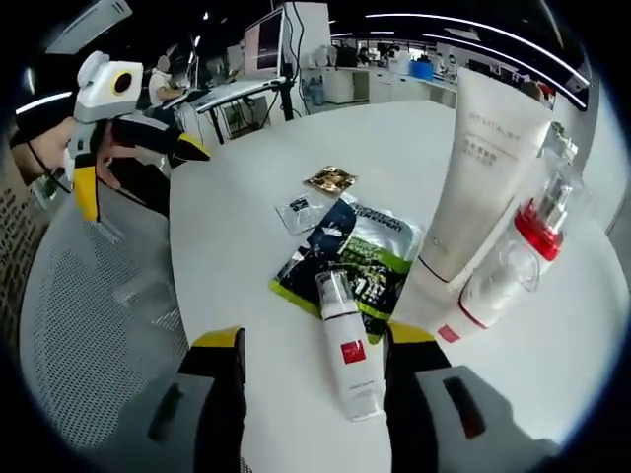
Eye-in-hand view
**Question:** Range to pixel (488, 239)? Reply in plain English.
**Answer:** Its depth is about 20.6 centimetres.

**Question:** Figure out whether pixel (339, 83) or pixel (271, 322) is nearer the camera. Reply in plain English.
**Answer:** I'd say pixel (271, 322).

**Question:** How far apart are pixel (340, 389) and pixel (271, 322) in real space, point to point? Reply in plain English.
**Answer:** Roughly 8.8 centimetres in a straight line.

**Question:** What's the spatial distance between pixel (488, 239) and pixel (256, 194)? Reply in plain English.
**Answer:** About 34.4 centimetres apart.

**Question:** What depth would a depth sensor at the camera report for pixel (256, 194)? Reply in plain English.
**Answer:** Roughly 30.5 centimetres.

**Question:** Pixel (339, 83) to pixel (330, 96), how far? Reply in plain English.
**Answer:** I'd say 31.1 centimetres.

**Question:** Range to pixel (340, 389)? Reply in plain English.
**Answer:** I'd estimate 11.3 centimetres.

